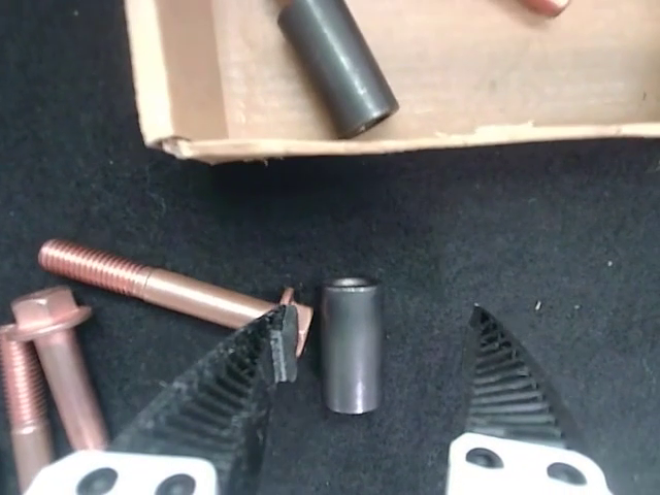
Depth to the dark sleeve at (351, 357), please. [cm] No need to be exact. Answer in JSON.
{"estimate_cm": 13}
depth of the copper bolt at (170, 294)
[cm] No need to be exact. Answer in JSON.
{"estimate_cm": 13}
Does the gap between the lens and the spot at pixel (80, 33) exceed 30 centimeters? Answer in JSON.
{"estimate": false}
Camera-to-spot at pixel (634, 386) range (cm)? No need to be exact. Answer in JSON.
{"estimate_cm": 14}
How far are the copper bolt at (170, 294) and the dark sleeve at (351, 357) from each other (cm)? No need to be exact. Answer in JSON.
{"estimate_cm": 5}
